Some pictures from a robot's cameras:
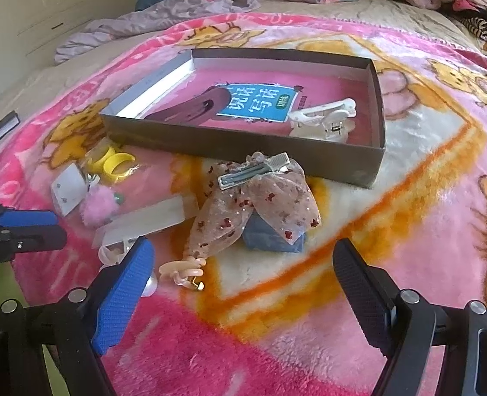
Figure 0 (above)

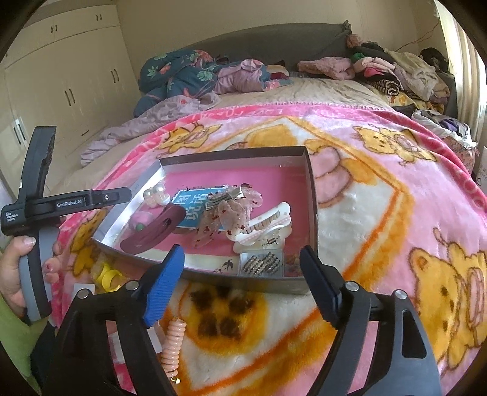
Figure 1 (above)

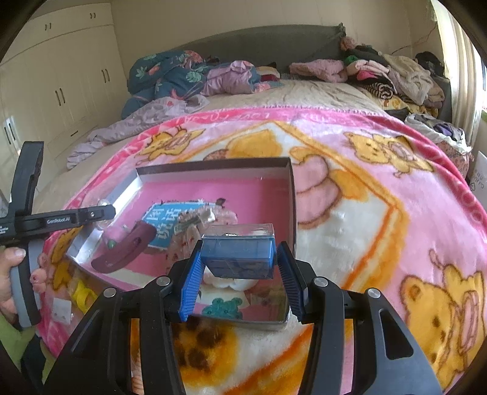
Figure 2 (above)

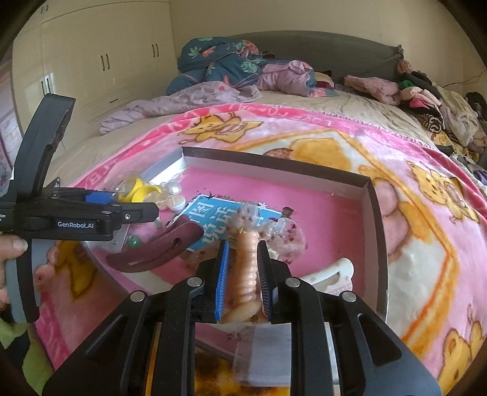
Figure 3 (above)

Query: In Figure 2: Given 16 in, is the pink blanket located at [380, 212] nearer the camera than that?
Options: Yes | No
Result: Yes
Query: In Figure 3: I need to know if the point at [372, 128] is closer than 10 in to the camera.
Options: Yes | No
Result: No
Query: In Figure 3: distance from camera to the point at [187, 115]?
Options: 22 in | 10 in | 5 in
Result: 22 in
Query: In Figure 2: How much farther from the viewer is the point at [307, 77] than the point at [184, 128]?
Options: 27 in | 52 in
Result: 27 in
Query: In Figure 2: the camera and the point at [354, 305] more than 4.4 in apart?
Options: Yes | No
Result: No
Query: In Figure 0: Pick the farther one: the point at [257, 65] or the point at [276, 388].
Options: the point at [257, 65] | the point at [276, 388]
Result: the point at [257, 65]
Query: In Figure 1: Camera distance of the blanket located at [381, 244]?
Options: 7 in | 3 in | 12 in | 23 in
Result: 7 in
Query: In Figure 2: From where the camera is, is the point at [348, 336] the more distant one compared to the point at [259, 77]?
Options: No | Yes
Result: No
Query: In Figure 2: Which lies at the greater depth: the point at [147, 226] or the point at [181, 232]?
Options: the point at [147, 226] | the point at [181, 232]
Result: the point at [147, 226]
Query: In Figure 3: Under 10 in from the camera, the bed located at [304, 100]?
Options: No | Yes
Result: No
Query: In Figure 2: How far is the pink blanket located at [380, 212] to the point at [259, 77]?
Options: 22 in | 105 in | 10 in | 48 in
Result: 48 in
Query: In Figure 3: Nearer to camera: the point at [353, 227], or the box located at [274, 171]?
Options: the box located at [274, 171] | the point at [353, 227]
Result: the point at [353, 227]
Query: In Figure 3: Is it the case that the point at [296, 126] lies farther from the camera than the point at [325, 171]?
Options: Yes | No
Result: Yes
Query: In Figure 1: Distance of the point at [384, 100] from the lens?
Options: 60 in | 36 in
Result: 36 in
